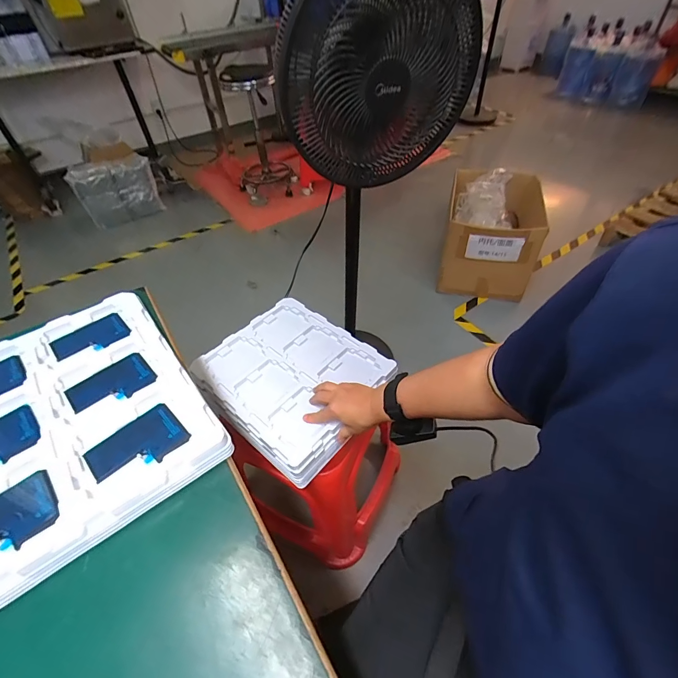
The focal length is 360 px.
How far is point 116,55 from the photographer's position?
6.287 ft

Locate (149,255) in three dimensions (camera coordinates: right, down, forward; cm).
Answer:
(-103.3, -45.5, 198.6)

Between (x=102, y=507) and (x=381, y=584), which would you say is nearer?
(x=102, y=507)

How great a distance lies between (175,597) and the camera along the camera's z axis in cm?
31.3

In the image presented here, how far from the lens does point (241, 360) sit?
73.4cm

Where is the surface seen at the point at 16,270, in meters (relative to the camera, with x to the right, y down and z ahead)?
(-1.589, -0.336, 1.793)

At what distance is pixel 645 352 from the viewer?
6.16 inches

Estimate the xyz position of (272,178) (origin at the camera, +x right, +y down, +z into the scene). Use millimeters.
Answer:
(-408, -992, 2249)

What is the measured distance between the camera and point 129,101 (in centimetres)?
213.2

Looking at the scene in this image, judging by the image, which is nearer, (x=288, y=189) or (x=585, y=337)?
(x=585, y=337)

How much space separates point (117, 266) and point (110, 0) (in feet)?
4.182

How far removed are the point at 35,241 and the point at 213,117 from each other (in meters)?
1.240

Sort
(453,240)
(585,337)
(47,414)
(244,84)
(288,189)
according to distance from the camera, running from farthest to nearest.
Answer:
(288,189) → (244,84) → (453,240) → (47,414) → (585,337)

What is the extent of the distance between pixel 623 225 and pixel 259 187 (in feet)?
6.293

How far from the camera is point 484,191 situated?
56.04 inches

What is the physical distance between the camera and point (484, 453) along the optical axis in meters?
0.996

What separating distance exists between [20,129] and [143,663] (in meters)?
2.778

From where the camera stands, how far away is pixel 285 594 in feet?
1.002

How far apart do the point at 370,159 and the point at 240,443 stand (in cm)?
61.1

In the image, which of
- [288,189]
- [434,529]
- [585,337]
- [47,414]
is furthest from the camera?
[288,189]

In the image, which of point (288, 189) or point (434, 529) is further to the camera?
point (288, 189)

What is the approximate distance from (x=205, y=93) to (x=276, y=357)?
208.1 centimetres

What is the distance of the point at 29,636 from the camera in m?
0.290
